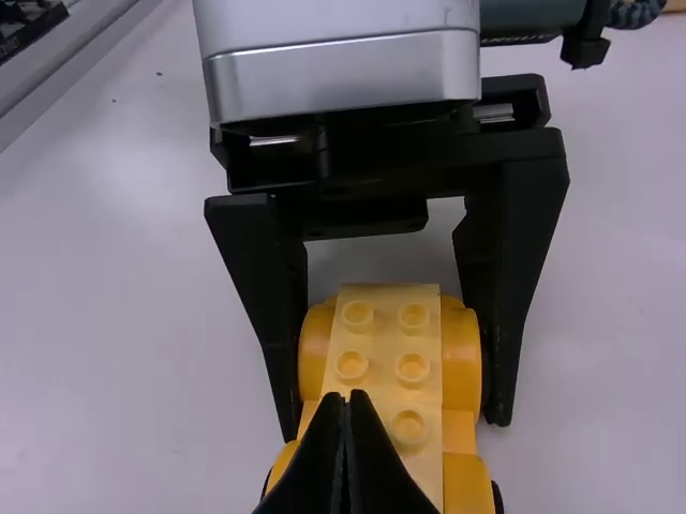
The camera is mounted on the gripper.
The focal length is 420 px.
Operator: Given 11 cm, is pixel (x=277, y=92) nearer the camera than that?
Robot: yes
